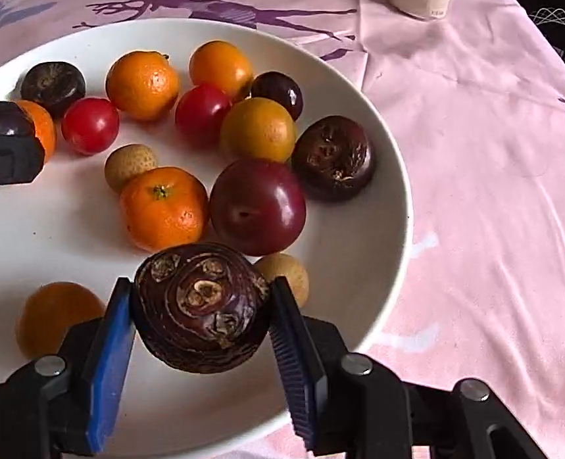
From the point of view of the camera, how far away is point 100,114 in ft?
0.60

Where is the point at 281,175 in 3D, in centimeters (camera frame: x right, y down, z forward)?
(0.0, -2.1, 15.5)

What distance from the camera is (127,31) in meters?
0.23

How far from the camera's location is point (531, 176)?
0.23 meters

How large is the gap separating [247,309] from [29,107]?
0.16 metres

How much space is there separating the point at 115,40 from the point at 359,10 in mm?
218

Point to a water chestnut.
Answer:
[202, 315]

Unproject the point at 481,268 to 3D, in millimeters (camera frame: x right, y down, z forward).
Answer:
(101, 21, 187)

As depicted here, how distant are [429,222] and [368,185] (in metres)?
0.04

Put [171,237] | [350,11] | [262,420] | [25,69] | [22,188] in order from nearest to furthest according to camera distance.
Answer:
1. [262,420]
2. [171,237]
3. [22,188]
4. [25,69]
5. [350,11]

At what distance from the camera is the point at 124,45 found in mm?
228

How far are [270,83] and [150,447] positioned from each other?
17.5 centimetres

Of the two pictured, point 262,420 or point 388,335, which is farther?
point 388,335

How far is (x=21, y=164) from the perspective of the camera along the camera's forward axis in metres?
0.12

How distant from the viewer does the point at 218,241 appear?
0.562ft

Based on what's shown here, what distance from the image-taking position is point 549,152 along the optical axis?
0.779ft

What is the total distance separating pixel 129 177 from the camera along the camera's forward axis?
0.17m

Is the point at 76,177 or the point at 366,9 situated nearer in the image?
the point at 76,177
